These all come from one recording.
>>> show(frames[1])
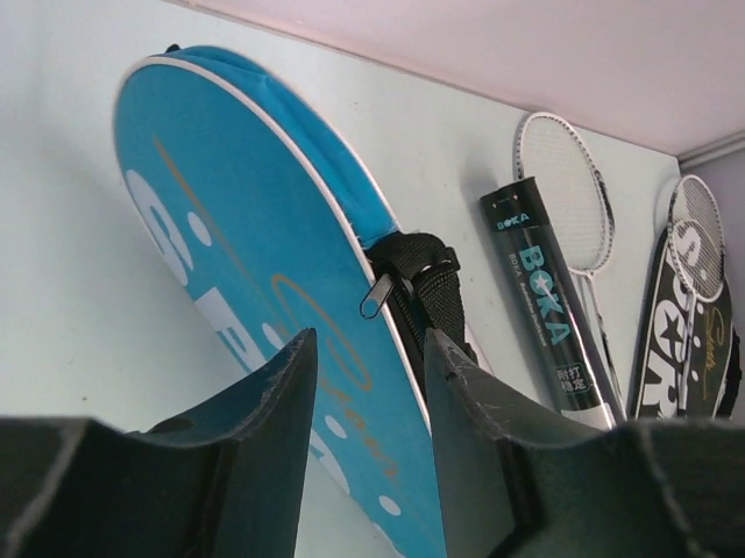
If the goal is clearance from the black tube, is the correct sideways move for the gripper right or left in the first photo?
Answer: left
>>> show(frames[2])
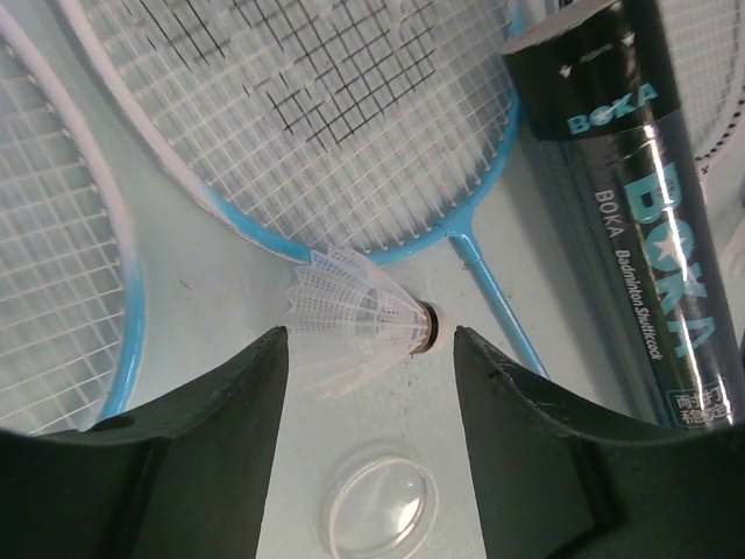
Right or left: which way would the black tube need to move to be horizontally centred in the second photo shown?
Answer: left
